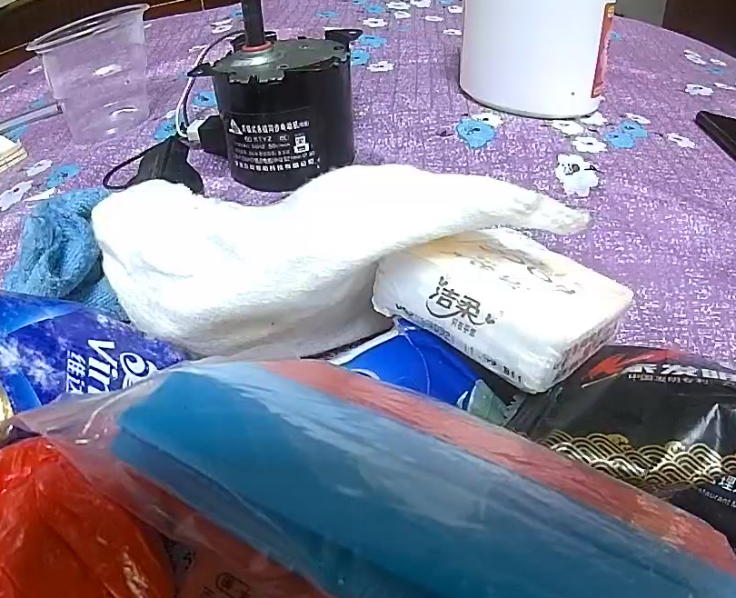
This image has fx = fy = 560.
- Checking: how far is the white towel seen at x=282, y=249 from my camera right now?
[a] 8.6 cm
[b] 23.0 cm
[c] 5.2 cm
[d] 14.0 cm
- [d] 14.0 cm
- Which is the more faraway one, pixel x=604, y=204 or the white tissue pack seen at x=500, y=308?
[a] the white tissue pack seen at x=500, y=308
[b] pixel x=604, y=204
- [b] pixel x=604, y=204
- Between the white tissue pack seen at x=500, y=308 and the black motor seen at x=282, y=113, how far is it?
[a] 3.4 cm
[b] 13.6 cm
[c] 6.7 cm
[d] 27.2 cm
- [b] 13.6 cm
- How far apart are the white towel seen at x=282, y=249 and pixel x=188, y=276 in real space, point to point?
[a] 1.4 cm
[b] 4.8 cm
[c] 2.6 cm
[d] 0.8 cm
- [c] 2.6 cm
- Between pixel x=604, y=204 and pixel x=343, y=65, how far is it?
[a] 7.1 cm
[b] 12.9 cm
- [b] 12.9 cm
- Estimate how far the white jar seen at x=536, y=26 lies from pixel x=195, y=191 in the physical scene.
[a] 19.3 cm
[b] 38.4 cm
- [a] 19.3 cm
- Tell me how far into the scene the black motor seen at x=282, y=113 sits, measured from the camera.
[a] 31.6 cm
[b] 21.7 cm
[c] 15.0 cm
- [b] 21.7 cm
